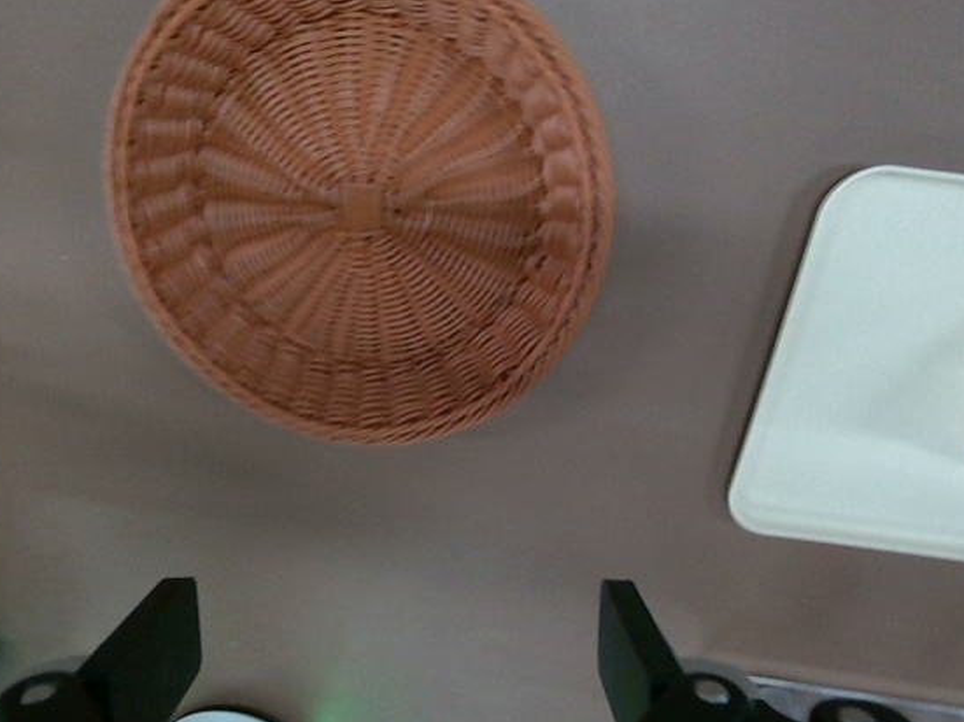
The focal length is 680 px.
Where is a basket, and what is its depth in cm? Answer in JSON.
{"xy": [363, 184], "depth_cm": 42.7}
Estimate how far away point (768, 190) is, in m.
0.418
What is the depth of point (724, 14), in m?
0.383
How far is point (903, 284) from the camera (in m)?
0.434
